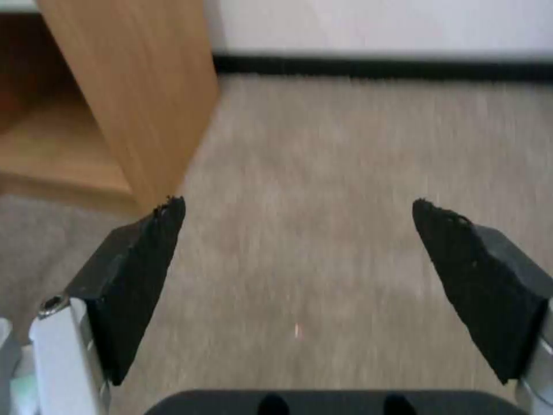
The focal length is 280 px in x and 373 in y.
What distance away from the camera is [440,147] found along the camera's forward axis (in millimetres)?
520

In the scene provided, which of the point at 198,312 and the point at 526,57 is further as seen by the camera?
the point at 526,57

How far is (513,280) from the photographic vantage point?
77 millimetres

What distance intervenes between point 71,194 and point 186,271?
25.0cm

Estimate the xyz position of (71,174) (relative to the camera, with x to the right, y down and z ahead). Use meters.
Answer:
(-0.353, -0.036, 0.482)

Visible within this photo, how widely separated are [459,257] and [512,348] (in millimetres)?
25

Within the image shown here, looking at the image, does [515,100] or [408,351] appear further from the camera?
[515,100]

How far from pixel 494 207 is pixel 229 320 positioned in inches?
16.70

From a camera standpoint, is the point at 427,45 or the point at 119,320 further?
the point at 427,45

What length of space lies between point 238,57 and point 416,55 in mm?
411

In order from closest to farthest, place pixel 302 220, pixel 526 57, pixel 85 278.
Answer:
pixel 85 278
pixel 302 220
pixel 526 57

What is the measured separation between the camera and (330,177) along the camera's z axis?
1.676ft

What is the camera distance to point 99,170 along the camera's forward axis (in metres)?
0.474

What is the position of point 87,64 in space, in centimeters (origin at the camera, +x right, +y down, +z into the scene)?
(-23.2, -12.6, 34.3)

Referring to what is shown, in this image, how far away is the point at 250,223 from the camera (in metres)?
0.480

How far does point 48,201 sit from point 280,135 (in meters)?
0.462

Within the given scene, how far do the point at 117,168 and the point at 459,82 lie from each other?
0.695 metres

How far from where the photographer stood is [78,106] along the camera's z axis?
600mm

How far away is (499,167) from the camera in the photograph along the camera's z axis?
48.1 cm

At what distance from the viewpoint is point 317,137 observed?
57.4 centimetres

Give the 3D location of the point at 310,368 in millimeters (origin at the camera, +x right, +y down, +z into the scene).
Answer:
(41, 153, 347)

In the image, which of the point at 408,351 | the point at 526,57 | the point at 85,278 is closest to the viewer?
the point at 85,278

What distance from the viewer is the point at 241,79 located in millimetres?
731
